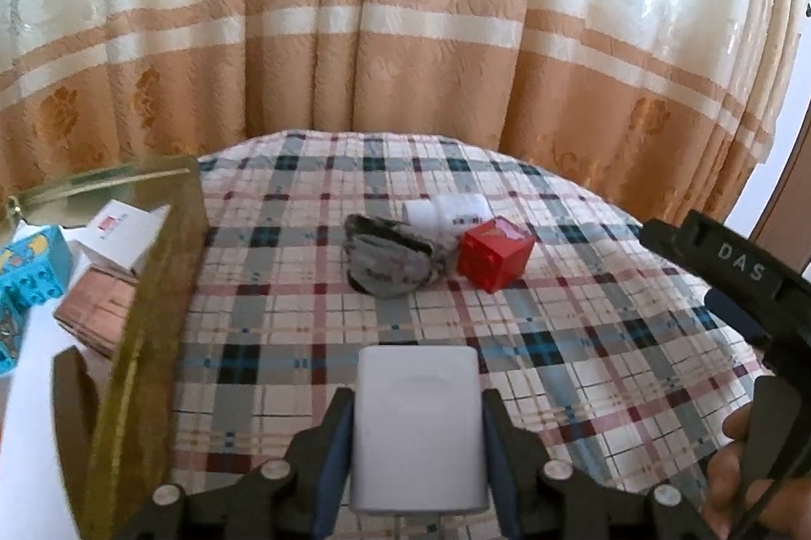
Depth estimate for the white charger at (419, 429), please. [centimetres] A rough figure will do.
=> It's roughly 10 centimetres from the lens.
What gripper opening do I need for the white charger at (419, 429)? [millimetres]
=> 36 millimetres
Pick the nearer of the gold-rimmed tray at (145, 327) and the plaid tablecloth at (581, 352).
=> The gold-rimmed tray is closer.
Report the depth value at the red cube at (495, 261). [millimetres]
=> About 218 millimetres.
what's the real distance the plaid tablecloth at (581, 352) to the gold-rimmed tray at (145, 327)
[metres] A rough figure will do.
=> approx 0.23 metres
